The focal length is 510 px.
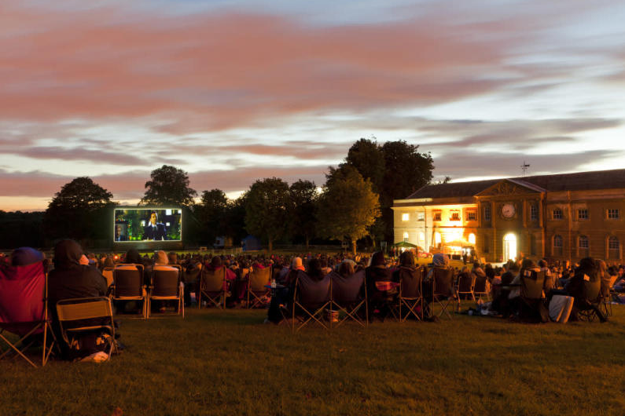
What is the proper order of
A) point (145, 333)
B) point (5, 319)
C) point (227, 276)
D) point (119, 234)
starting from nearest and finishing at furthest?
point (5, 319)
point (145, 333)
point (227, 276)
point (119, 234)

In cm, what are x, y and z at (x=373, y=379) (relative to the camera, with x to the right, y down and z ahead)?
(67, 190, 565)

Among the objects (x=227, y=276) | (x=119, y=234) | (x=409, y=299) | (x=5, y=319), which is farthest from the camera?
(x=119, y=234)

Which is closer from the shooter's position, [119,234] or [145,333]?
[145,333]

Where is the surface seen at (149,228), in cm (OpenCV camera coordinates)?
(-1579, 203, 4992)

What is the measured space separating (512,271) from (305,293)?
599 cm

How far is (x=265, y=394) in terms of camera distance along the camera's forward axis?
5.10 metres

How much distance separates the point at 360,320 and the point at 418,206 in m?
53.0

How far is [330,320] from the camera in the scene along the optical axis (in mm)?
9680

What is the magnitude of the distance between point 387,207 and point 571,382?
66976 millimetres

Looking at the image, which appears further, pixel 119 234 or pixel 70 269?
pixel 119 234

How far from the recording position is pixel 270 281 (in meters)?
13.6

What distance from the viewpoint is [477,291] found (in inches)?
558

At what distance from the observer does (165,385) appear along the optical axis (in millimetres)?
5382

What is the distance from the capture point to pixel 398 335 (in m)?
8.53

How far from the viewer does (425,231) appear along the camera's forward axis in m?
60.7

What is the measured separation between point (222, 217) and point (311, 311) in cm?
6893

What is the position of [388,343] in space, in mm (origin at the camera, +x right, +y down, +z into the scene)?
(1171, 2083, 7830)

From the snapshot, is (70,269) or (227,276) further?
(227,276)

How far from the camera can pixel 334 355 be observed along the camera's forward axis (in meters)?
6.84

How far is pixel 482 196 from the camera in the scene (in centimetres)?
5462

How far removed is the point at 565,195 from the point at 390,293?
146 ft

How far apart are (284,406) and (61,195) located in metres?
79.7
